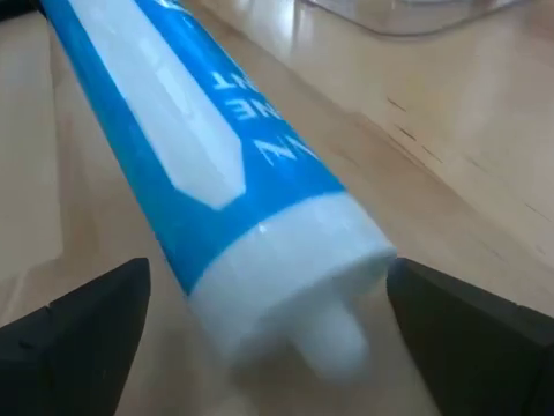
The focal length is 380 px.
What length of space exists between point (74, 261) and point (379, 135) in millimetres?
135

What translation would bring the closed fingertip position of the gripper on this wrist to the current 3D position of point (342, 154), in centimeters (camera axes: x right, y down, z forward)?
(2.8, -4.2, 5.1)

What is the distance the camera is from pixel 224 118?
0.094 m

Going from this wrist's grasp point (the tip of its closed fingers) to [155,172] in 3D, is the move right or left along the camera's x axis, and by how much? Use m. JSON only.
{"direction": "left", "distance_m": 0.030}

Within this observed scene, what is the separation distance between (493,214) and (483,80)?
0.084 m

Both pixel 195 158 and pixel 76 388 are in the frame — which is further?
pixel 195 158

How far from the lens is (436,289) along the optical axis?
0.089 meters

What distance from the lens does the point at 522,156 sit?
0.147m

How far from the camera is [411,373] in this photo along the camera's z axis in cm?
9.9

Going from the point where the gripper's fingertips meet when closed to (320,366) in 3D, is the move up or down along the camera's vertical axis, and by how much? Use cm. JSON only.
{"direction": "down", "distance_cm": 2.2}

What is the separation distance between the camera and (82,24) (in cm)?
11.1

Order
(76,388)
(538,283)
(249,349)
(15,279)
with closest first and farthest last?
(76,388)
(249,349)
(538,283)
(15,279)

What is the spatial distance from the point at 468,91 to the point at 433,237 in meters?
0.088

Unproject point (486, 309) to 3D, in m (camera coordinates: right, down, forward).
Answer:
(0.041, 0.020, 0.077)

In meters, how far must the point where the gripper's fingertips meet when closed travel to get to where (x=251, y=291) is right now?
0.031

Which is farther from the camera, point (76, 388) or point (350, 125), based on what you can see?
point (350, 125)

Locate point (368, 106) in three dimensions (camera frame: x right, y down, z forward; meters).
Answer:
(0.042, -0.047, 0.180)

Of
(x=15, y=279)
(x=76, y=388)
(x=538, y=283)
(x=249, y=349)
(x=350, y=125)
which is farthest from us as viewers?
(x=350, y=125)

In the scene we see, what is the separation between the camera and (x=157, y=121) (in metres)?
0.095

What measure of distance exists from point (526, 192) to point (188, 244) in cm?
11.6

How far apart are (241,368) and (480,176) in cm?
10.7

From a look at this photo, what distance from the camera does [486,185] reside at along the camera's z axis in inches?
5.48

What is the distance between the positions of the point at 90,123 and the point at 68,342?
0.583 ft

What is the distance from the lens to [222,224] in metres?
0.083

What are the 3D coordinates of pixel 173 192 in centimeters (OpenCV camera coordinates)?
(-2.5, -0.4, 8.9)

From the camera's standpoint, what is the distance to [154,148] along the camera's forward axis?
94mm

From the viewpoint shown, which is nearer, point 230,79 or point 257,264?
point 257,264
